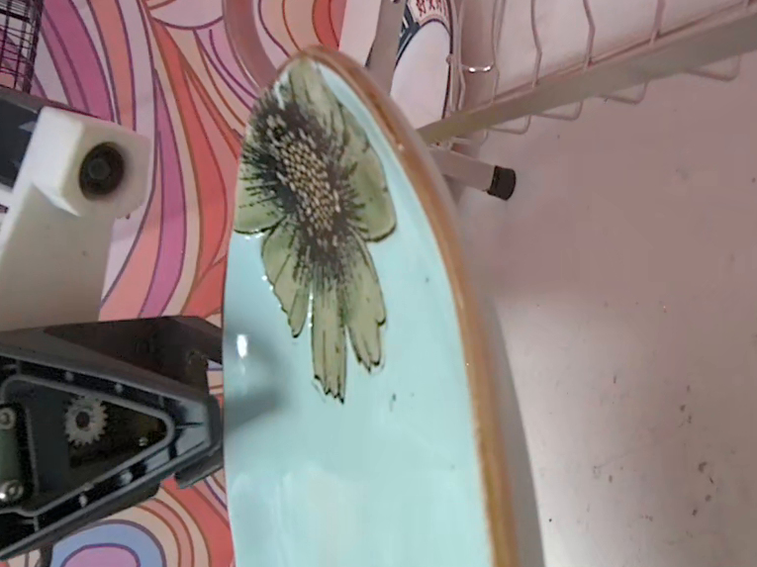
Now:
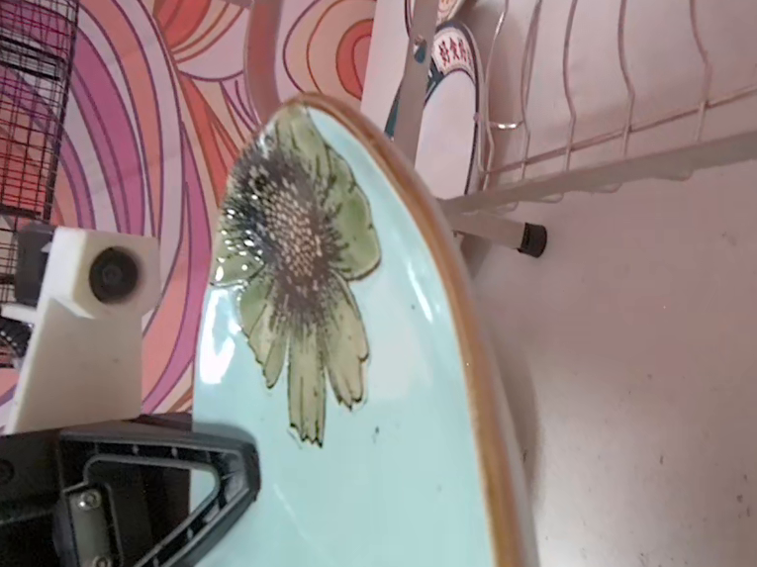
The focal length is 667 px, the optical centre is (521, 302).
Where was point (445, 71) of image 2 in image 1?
[421, 22]
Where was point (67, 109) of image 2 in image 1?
[37, 51]
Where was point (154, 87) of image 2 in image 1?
[127, 34]
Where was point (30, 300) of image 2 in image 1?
moved
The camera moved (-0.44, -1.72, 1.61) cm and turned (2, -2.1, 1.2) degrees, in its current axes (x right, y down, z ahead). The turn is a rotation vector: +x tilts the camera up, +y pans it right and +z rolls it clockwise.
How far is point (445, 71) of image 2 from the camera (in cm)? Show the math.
Match in image 1: (421, 22)
Lens distortion: small, but non-square pixels can throw off triangulation
Depth by eye ≈ 47.4 cm
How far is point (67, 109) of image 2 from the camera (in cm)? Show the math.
Match in image 1: (37, 51)
Lens distortion: small, but non-square pixels can throw off triangulation
Depth by eye ≈ 66.0 cm
